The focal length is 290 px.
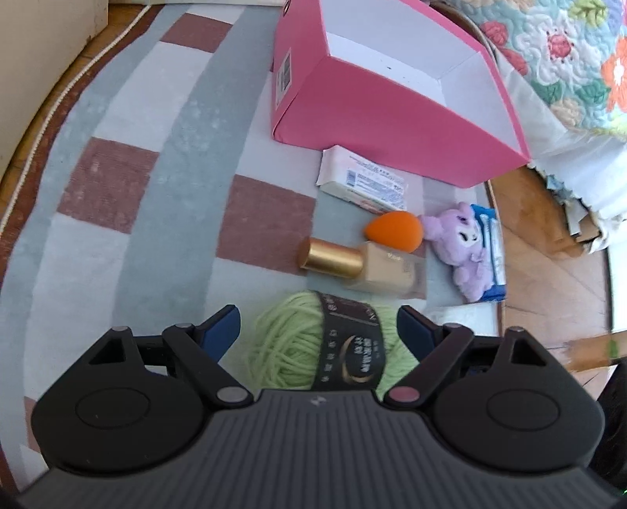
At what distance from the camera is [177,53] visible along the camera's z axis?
22.9cm

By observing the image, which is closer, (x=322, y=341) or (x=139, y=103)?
(x=322, y=341)

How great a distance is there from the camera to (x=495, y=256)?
0.340 meters

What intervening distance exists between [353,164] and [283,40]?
0.503 feet

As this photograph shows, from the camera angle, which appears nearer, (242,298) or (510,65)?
(242,298)

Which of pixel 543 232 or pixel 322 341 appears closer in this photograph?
pixel 322 341

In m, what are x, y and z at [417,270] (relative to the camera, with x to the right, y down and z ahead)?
(0.087, 0.025, 0.239)

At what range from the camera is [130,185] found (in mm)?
182

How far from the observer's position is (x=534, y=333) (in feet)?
1.303

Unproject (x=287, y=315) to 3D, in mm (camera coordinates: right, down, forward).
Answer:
(-15, 39, 150)

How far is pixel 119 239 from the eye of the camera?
17.0cm

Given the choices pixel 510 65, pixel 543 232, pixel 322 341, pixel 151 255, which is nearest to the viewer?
pixel 322 341

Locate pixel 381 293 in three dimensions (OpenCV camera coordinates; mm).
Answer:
(55, 44, 241)

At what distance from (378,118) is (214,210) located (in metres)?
0.147

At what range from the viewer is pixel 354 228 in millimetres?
262

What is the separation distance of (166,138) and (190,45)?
0.128 meters

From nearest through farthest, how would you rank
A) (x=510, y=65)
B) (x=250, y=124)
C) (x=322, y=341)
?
(x=322, y=341)
(x=250, y=124)
(x=510, y=65)

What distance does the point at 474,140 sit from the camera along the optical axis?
0.238 m

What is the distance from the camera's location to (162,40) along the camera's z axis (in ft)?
0.735

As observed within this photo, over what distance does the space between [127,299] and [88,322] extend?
35 millimetres

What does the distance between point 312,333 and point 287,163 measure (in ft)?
0.515

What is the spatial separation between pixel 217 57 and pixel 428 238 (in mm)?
289

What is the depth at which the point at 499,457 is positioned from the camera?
35 mm
